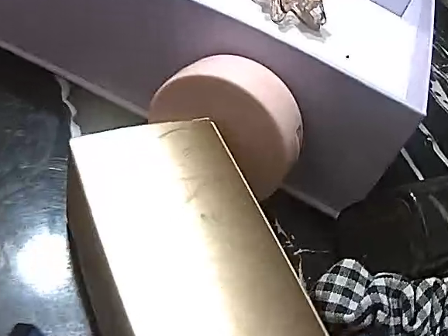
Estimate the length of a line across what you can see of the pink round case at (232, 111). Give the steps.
Real size ≈ 4.5 cm
Edges: (177, 72), (297, 158)
Size in the image = √((297 - 177)² + (158 - 72)²) = 148 px
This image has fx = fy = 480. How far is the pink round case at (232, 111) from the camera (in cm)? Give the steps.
Distance = focal length × real size / size in the image = 480 × 4.5 / 148 = 14.6 cm
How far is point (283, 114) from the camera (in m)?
0.140
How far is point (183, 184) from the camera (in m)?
0.122
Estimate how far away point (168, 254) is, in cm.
10.9
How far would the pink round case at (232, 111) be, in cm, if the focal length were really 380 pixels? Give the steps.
Distance = focal length × real size / size in the image = 380 × 4.5 / 148 = 11.6 cm
